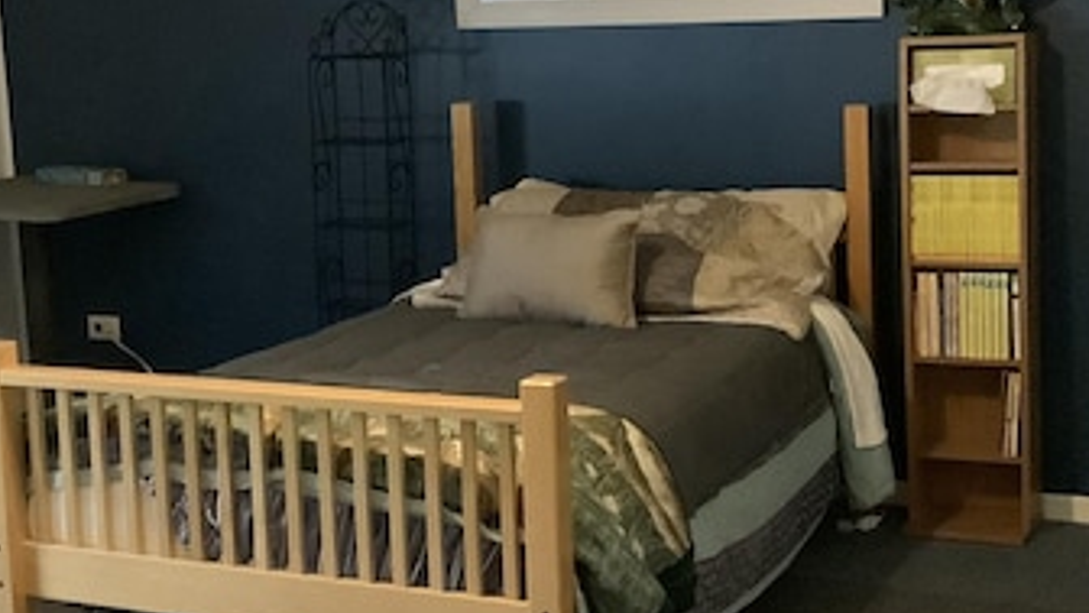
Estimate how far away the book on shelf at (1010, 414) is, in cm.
403.9
